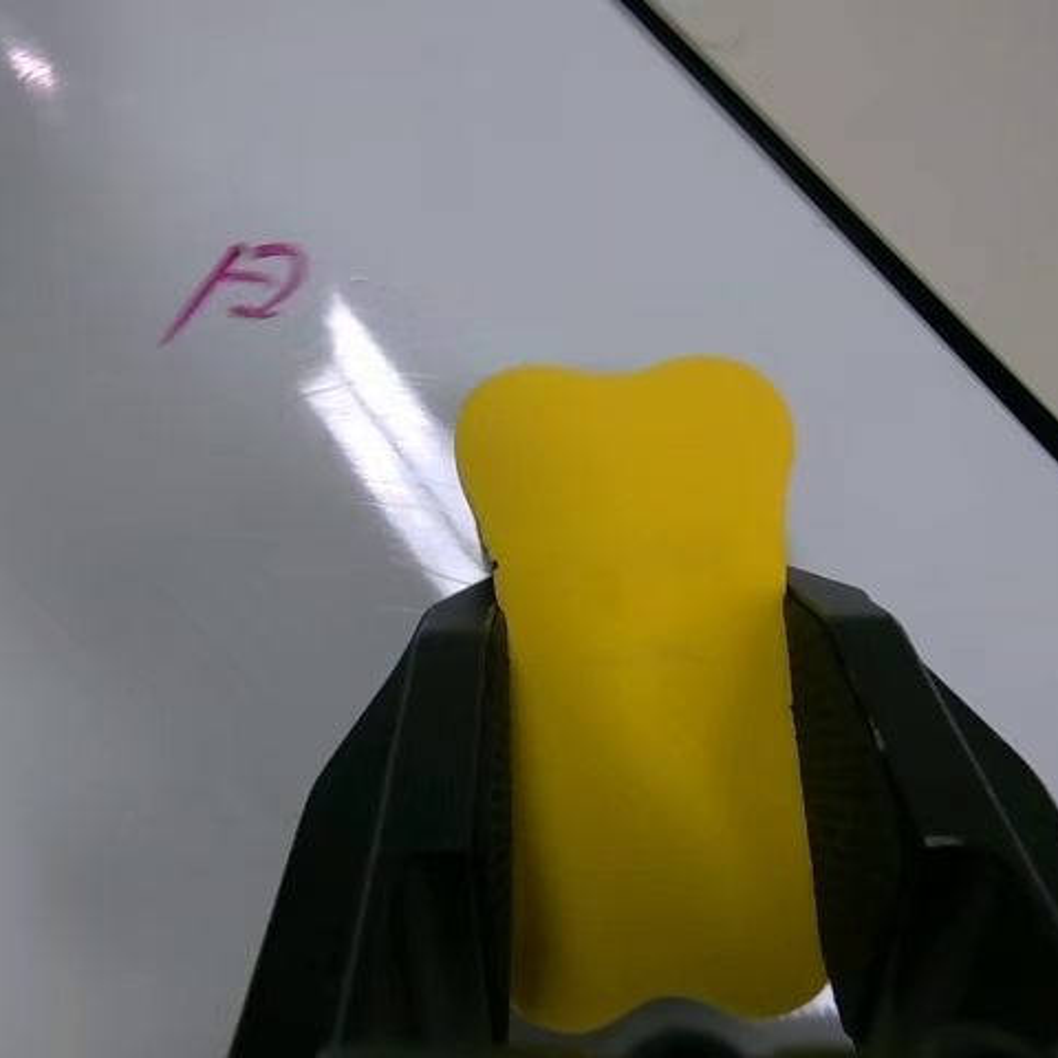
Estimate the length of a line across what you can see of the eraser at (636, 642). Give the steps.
Physical span: about 6.6 cm
Edge pixels: (620, 374), (658, 997)
Span in the image = sqrt((658 - 620)^2 + (997 - 374)^2) = 624 px
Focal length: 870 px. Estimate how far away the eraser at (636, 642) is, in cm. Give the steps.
Depth = focal length * physical span / span in the image = 870 * 6.6 / 624 = 9.2 cm
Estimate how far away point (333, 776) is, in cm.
6.8
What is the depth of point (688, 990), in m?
0.081
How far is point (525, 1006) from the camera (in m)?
0.082
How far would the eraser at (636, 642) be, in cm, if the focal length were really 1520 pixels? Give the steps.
Depth = focal length * physical span / span in the image = 1520 * 6.6 / 624 = 16.1 cm
